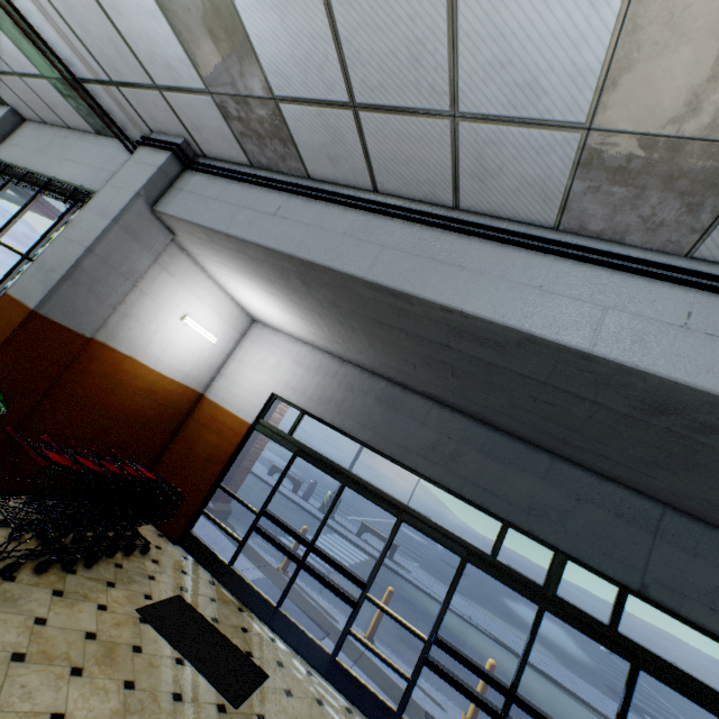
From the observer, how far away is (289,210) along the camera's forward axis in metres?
3.96

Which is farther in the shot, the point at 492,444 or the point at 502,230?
the point at 492,444

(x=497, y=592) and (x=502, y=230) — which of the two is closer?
(x=502, y=230)

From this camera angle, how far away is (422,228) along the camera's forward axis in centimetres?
338

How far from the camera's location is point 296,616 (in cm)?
582

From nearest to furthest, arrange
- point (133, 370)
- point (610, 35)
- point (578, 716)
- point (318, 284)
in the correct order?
point (610, 35), point (318, 284), point (133, 370), point (578, 716)

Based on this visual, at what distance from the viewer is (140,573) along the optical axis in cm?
466

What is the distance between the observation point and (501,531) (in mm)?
4852

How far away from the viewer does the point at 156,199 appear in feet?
15.3

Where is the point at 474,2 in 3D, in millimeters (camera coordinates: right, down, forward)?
(638, -1977, 1992)

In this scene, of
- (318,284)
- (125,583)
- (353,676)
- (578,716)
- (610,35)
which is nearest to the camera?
(610,35)

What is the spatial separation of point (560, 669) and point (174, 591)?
48.7 ft

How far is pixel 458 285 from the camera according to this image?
303cm

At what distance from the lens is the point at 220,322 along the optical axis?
262 inches

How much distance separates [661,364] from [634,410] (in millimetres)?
671

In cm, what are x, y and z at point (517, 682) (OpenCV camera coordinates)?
(185, 379, 422)

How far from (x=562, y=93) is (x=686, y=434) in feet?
8.65

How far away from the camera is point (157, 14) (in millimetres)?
3160

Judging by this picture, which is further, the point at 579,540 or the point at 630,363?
the point at 579,540

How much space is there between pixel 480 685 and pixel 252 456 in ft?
19.6

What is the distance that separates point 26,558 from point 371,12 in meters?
5.49

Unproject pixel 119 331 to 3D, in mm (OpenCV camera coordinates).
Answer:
(-3427, -393, 5137)

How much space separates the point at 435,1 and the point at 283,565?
8.38 meters
